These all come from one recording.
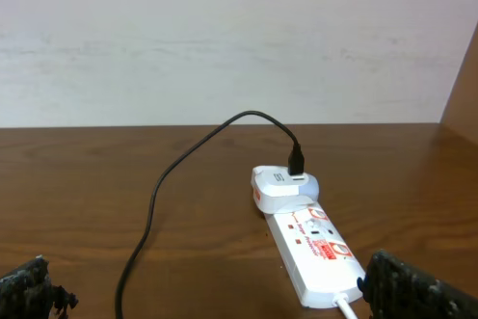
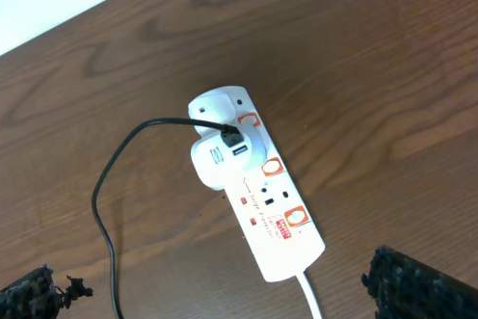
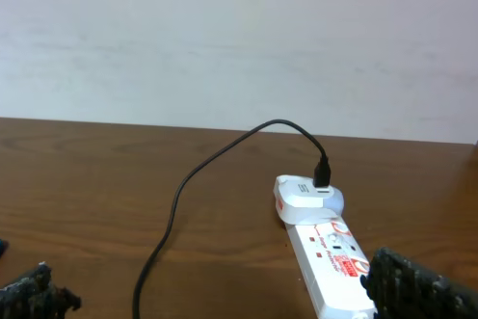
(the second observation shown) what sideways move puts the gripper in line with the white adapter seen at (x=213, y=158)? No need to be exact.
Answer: 1 cm right
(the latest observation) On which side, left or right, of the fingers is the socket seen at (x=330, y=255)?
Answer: Right
